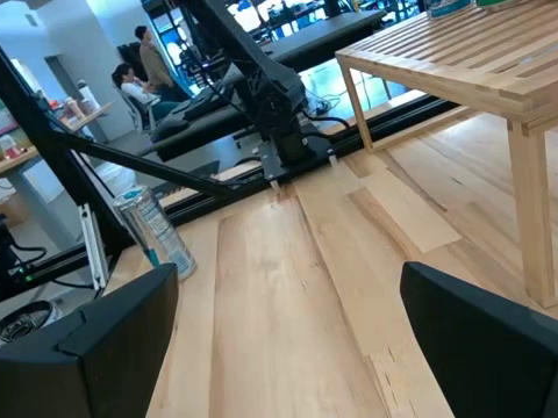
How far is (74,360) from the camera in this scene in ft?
0.18

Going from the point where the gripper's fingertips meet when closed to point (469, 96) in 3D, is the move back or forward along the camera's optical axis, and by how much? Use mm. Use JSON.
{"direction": "forward", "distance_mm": 152}

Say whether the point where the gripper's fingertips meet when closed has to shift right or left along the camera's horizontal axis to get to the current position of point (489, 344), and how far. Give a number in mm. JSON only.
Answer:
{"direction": "right", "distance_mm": 36}

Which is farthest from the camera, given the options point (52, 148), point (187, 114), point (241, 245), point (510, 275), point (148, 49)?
point (148, 49)

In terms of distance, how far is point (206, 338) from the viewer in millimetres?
392

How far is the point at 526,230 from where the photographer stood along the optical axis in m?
0.27

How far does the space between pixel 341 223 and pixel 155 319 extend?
1.343 ft

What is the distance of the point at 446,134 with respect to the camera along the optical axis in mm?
579

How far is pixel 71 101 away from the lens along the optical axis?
282.9cm

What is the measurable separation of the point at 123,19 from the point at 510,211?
17.048ft

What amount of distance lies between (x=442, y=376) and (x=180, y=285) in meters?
0.45

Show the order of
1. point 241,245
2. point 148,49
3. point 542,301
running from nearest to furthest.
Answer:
1. point 542,301
2. point 241,245
3. point 148,49

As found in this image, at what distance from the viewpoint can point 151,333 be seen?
0.08m

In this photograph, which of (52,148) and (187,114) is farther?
(187,114)

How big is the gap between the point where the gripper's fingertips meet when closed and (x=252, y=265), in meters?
0.37

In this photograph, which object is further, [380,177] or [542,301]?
[380,177]

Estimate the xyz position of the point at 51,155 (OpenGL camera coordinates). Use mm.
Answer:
(-366, 87, -584)

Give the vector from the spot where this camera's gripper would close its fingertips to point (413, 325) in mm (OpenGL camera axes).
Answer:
(31, -12, 7)

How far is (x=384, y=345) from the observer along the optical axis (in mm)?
307

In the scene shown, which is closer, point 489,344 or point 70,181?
point 489,344

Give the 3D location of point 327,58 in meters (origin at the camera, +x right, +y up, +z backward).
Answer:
(0.121, 0.385, -0.974)

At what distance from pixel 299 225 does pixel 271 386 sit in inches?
9.45

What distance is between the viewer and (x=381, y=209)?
0.47 meters

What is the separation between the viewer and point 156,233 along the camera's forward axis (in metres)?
0.47

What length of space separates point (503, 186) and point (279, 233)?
26.8 centimetres

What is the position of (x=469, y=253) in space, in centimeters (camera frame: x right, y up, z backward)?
(17.6, -4.2, -35.9)

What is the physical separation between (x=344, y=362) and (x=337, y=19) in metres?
1.16
